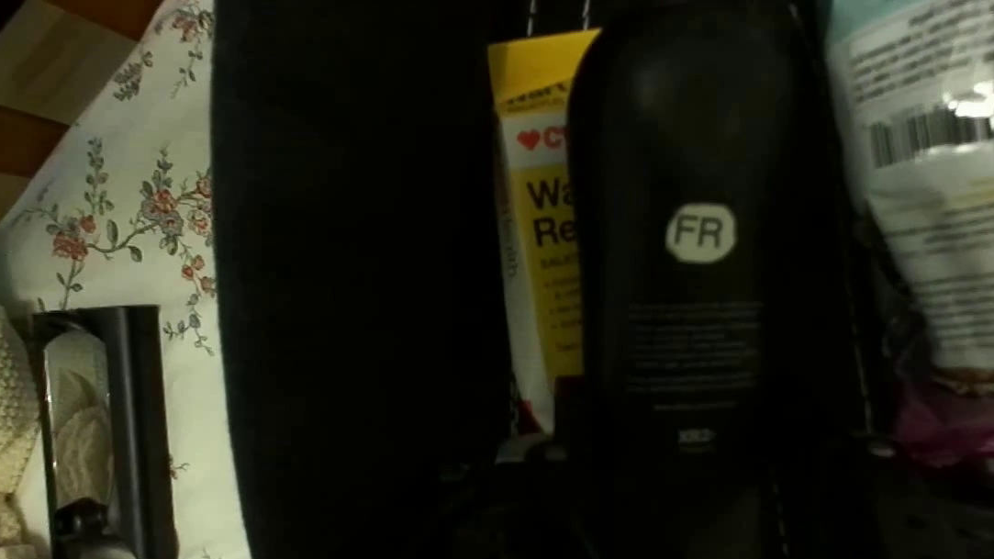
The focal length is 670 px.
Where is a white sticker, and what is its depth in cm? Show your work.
Pixel: (701, 233)
Edges: (665, 233), (736, 233)
Size in pixels = 736 - 665 = 71 px
Real size ≈ 1.4 cm
Depth = focal length * real size / size in pixels = 670 * 1.4 / 71 = 13.2 cm
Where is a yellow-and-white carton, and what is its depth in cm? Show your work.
Pixel: (539, 247)
Edges: (527, 403), (543, 37)
Size in pixels = sqrt((543 - 527)^2 + (403 - 37)^2) = 366 px
Real size ≈ 9.2 cm
Depth = focal length * real size / size in pixels = 670 * 9.2 / 366 = 16.8 cm
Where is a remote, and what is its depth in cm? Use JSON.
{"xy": [693, 313], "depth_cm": 13.8}
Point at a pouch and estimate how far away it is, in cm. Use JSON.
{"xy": [988, 239], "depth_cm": 12.6}
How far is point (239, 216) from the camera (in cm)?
15.0
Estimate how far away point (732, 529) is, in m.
0.147
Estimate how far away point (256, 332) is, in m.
0.154
